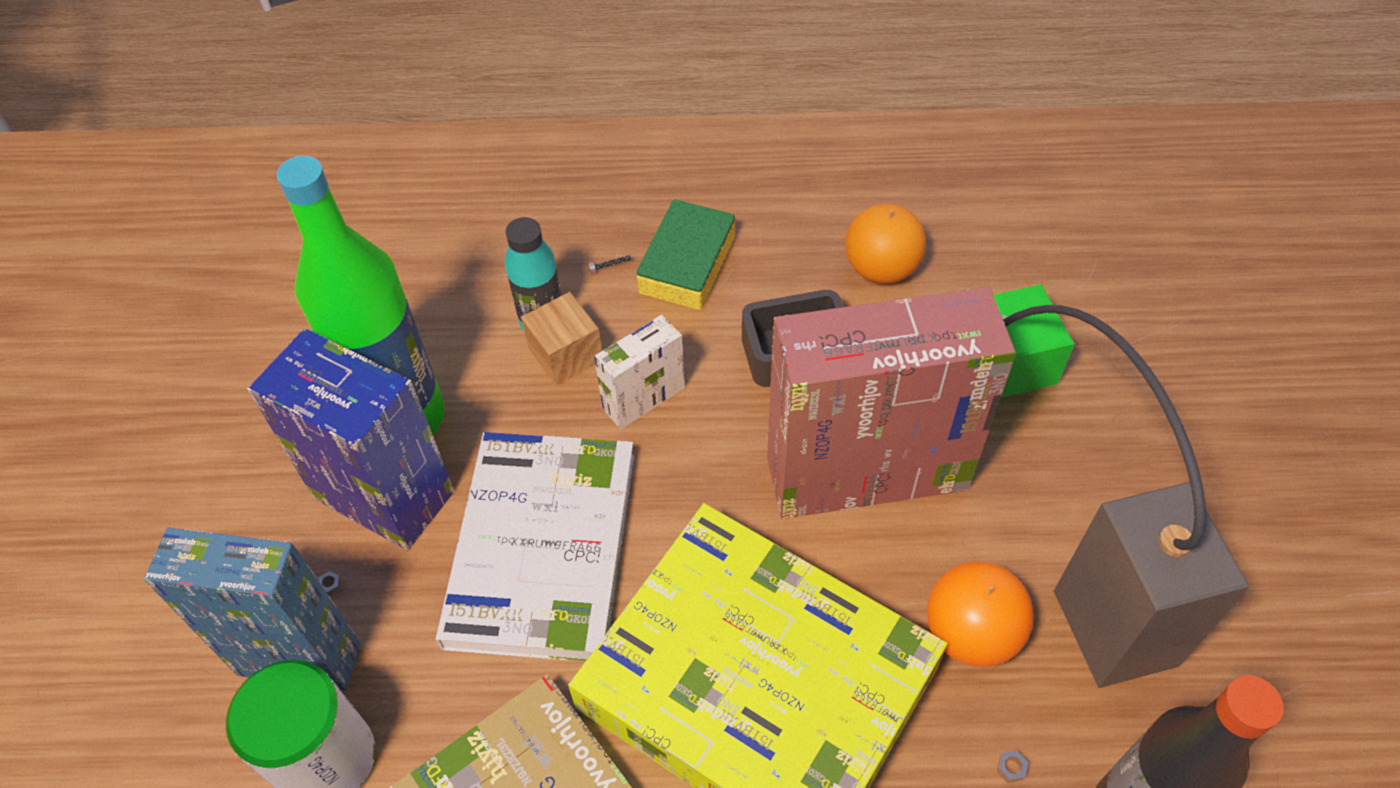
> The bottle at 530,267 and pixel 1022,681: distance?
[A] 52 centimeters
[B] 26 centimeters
A
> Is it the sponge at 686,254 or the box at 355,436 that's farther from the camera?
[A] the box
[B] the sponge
B
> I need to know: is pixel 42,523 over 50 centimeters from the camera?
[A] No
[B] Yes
B
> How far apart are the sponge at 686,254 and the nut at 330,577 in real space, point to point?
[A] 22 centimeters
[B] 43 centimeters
B
